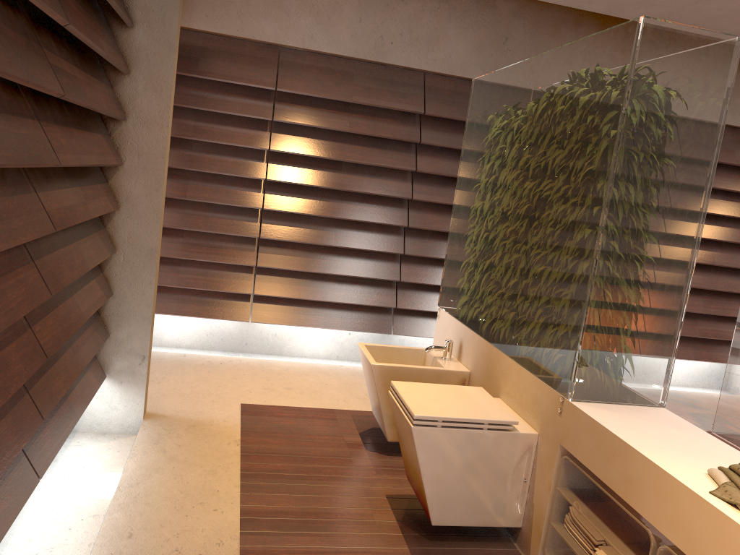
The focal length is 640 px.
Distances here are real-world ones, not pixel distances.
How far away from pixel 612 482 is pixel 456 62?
3218mm

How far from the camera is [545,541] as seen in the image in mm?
2137

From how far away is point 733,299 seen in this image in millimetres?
5038

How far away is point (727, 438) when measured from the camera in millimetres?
3636

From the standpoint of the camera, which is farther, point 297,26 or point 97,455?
point 297,26

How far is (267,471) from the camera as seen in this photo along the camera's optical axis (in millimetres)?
2615

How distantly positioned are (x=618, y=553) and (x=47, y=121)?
202 cm

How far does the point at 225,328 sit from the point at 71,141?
2.52 m

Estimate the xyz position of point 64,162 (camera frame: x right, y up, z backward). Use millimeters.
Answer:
(-876, 328, -1838)

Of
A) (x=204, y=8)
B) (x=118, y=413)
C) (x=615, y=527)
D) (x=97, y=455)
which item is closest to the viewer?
(x=615, y=527)

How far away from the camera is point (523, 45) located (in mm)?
4378

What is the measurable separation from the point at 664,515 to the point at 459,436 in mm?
733

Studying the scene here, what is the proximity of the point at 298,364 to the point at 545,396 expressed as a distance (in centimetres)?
219

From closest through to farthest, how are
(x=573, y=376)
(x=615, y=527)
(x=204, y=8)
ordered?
(x=615, y=527)
(x=573, y=376)
(x=204, y=8)

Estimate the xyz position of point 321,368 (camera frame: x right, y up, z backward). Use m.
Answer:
(-0.31, -0.58, -4.13)

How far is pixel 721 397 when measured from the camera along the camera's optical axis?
3.84 metres

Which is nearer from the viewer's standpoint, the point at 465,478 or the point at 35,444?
the point at 35,444

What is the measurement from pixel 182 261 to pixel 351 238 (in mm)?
1122

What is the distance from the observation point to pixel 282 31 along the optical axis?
4.07 meters

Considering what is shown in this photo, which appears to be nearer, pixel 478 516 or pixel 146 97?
pixel 478 516

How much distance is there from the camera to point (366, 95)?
165 inches

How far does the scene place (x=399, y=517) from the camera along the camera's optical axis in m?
2.40

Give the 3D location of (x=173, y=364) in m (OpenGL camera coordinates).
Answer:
(-1.17, -0.52, -3.80)
